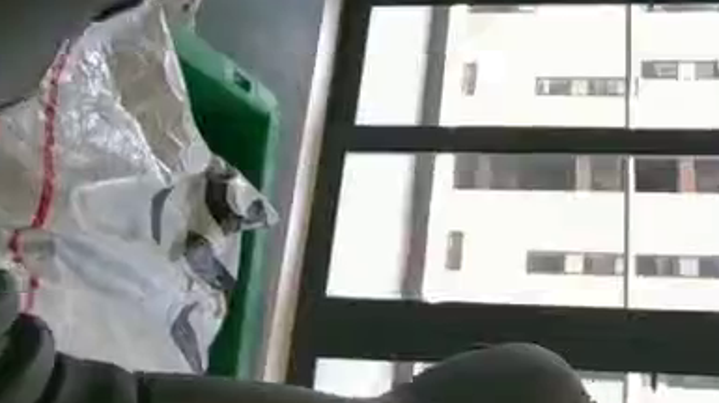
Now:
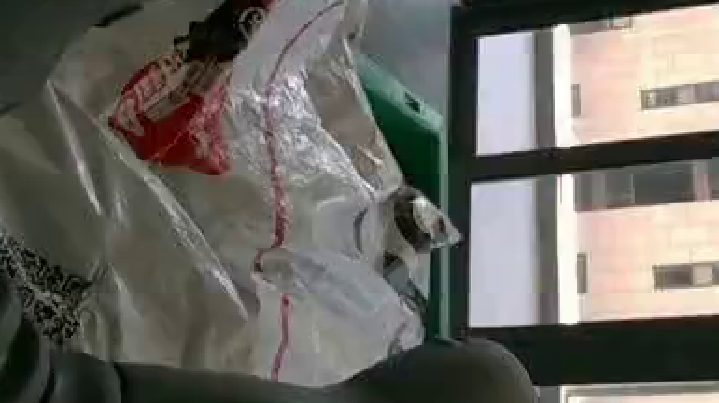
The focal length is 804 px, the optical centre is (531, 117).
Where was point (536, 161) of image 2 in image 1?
[418, 136]
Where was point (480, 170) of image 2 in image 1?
[357, 141]
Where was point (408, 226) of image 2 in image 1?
[218, 206]
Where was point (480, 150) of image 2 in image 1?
[360, 119]
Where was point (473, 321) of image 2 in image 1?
[331, 292]
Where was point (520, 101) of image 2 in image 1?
[410, 74]
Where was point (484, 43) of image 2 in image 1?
[377, 13]
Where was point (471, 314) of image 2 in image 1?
[330, 285]
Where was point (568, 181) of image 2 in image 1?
[449, 159]
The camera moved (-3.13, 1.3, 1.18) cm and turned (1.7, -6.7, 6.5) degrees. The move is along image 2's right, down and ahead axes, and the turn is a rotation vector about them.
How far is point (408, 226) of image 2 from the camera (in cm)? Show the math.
Same point in image 1: (218, 206)
Lens distortion: small
With the camera's turn undone = (218, 206) rotated by (-1.7, 6.7, -6.5) degrees = (334, 255)
Disparity in x = 334 - 408 = -74 px
Pixels from centre = 334 - 531 = -197 px
Depth = (focal length * move right - pixels from centre * move ahead) / disparity = (804 * (-3.13) - (-197) * 1.18) / (-74) = (-2516.52 - (-232.46)) / (-74) = -2284.06 / (-74) = 30.9 cm
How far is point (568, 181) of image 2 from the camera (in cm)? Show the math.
Same point in image 1: (449, 159)
Lens distortion: small
With the camera's turn undone = (449, 159) rotated by (-1.7, 6.7, -6.5) degrees = (550, 186)
Disparity in x = 550 - 568 = -18 px
Pixels from centre = 550 - 531 = 19 px
Depth = (focal length * move right - pixels from centre * move ahead) / disparity = (804 * (-3.13) - 19 * 1.18) / (-18) = (-2516.52 - 22.42) / (-18) = -2538.94 / (-18) = 141.1 cm
